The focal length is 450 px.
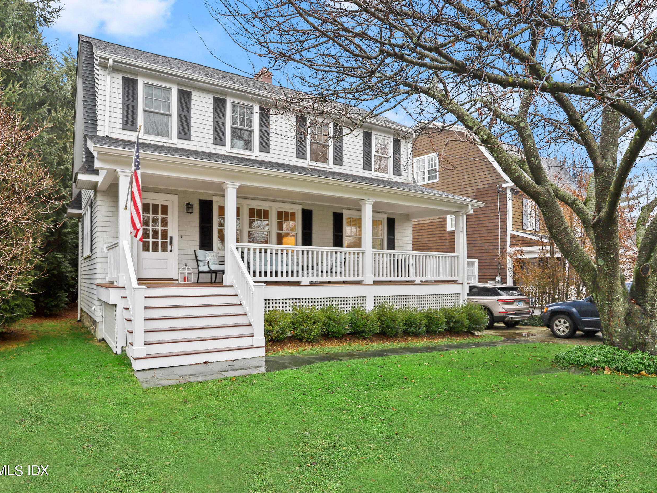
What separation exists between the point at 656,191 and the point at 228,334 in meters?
13.4

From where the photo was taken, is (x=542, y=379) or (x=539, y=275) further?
(x=539, y=275)

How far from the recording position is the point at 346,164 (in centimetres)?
1489

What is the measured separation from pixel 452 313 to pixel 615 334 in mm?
5258

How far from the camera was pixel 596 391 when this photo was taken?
19.4ft

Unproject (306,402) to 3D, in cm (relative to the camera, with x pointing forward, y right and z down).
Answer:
(541, -27, 188)

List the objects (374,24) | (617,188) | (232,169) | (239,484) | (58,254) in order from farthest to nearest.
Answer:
1. (58,254)
2. (232,169)
3. (617,188)
4. (374,24)
5. (239,484)

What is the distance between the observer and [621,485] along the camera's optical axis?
3.44m

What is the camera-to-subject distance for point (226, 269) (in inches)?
385

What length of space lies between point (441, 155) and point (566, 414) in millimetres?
3616

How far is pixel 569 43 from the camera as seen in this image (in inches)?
202

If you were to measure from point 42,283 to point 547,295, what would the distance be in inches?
736

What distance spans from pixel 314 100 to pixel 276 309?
4998 mm

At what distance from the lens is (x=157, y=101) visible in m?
11.8

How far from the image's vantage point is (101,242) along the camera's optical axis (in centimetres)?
1077

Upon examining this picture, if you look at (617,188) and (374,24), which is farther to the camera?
(617,188)

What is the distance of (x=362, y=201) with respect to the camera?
1215cm

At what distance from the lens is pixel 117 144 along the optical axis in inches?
400

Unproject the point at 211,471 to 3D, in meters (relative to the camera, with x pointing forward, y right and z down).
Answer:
(3.67, -0.96, 1.84)

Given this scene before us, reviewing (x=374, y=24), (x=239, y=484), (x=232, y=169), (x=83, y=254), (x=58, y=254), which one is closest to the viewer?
(x=239, y=484)

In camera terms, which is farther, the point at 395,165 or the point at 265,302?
the point at 395,165

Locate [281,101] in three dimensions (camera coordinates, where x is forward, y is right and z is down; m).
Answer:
(6.83, -0.71, -2.21)

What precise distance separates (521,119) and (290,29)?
12.1 ft
